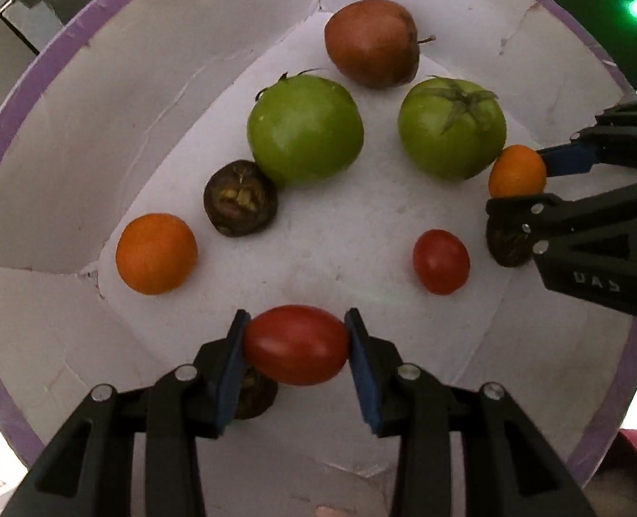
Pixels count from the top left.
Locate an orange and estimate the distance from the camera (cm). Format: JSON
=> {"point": [156, 253], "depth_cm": 12.1}
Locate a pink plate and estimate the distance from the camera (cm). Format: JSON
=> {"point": null, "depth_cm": null}
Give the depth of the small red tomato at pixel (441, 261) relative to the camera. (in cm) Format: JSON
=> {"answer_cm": 13.8}
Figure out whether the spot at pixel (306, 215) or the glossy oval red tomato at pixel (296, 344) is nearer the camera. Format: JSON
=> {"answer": "glossy oval red tomato at pixel (296, 344)"}
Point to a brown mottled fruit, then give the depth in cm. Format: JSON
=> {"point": [370, 41], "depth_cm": 12.8}
